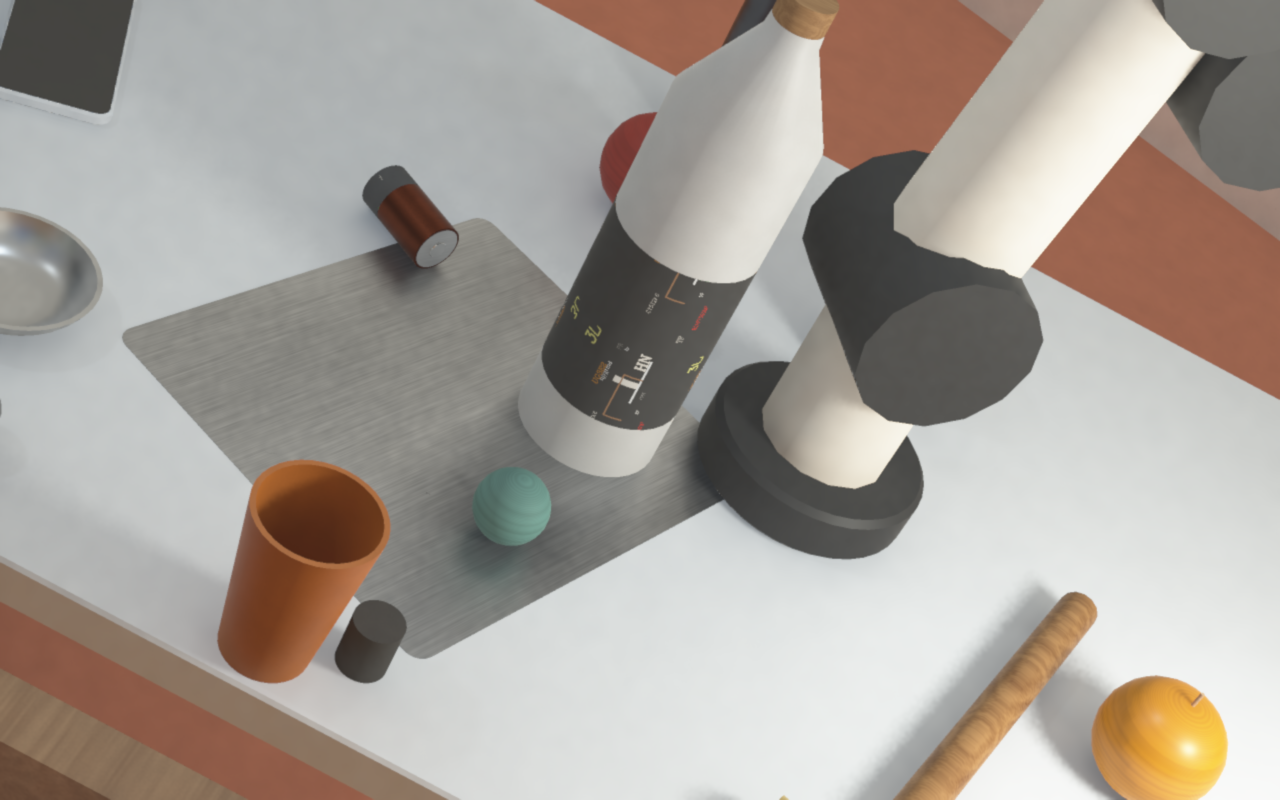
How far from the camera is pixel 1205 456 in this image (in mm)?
1433

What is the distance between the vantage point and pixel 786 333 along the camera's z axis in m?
1.34

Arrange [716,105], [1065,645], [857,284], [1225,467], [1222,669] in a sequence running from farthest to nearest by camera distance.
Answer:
[1225,467] → [1222,669] → [1065,645] → [857,284] → [716,105]

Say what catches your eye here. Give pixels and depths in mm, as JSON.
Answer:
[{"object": "cup", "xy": [287, 586], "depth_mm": 901}, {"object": "bottle", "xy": [681, 244], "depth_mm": 1049}]

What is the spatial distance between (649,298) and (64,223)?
0.34m

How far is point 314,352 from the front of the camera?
113.9 cm

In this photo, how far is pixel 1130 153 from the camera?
10.780ft

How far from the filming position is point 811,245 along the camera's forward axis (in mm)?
1153

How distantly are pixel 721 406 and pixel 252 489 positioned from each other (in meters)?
0.37

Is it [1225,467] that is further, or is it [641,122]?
[1225,467]

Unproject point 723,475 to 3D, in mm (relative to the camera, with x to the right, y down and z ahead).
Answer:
(49, 45, 1178)

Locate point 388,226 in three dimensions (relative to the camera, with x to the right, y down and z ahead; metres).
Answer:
(-0.156, -0.107, 1.230)

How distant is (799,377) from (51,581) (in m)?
0.44

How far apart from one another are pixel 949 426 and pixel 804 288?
0.14 metres

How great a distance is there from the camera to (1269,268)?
10.445ft

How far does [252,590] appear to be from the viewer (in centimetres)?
91.4

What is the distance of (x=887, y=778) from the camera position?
1.07m

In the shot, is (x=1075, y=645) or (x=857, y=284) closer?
(x=857, y=284)
